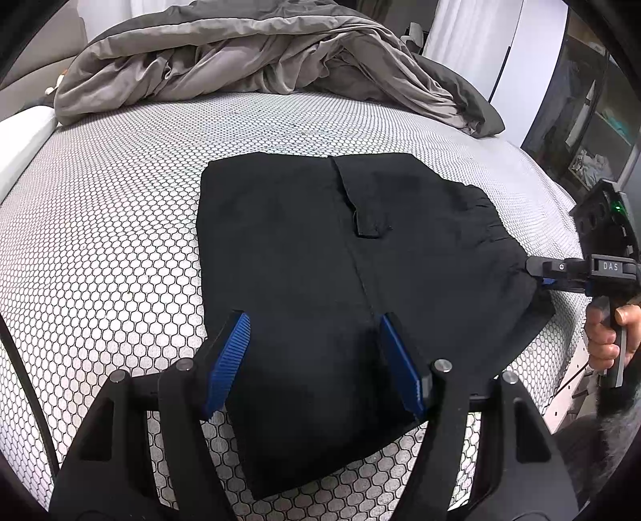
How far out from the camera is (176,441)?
45 mm

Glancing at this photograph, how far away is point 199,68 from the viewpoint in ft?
1.324

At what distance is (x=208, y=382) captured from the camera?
0.243ft

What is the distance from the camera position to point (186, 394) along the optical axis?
6.5 centimetres

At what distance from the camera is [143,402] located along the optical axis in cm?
6.1

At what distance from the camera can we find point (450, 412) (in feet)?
0.179

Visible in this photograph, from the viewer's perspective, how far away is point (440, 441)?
46 mm

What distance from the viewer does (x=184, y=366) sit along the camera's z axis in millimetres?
78

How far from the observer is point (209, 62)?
0.409 metres
